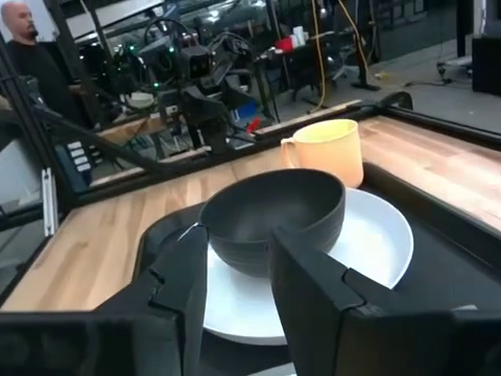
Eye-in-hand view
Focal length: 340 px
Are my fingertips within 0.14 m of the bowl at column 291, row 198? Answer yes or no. No.
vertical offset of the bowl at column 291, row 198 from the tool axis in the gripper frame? Down by 0.100 m.
